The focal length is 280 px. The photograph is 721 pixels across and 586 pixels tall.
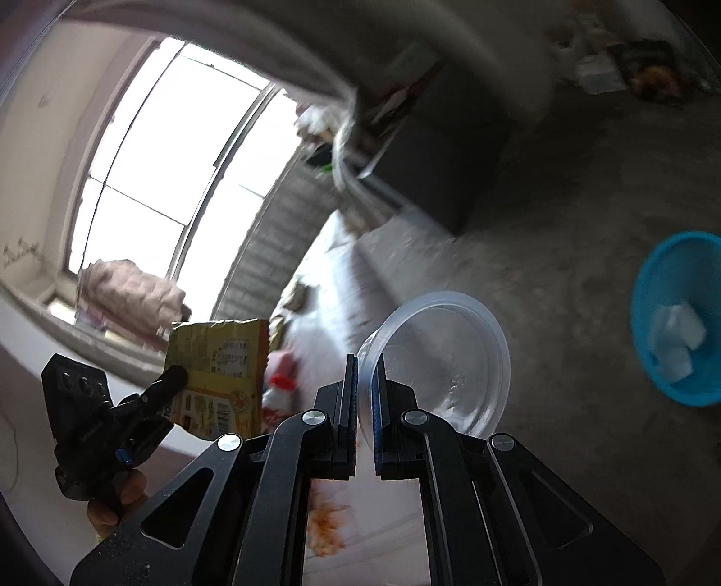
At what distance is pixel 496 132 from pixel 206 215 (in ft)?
7.107

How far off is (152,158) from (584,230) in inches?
111.17

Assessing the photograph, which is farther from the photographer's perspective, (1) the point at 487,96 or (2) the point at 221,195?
(2) the point at 221,195

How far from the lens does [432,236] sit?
3.462 feet

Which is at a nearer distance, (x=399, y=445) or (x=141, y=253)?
(x=399, y=445)

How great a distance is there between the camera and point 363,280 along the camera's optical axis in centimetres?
38.8

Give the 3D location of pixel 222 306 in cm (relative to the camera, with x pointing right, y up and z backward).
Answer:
(-135.4, -6.9, -233.7)

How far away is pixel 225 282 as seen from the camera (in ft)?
7.387

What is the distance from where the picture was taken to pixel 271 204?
203.6cm

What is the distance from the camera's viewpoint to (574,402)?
43.4 centimetres

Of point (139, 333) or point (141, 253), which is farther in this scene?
point (141, 253)

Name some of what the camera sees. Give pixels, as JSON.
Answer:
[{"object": "blue trash basket", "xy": [676, 315]}, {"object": "wrapper", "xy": [221, 374]}]

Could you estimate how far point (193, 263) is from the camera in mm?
2120

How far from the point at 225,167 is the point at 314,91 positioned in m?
1.484

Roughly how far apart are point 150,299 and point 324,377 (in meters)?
1.987

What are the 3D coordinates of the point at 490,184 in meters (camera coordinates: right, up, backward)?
(0.447, 0.417, -0.877)

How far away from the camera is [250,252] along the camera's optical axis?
2.181 m

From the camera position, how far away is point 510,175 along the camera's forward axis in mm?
819
